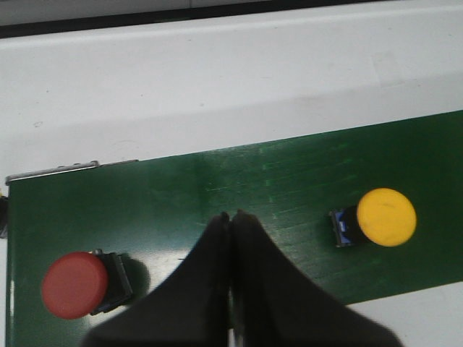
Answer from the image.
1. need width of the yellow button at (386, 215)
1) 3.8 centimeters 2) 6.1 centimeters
1
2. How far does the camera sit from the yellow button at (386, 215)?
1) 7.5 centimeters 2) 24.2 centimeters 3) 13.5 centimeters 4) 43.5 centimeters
2
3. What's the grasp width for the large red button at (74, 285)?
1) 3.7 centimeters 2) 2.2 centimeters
1
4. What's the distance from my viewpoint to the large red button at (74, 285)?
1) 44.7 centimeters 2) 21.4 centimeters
2
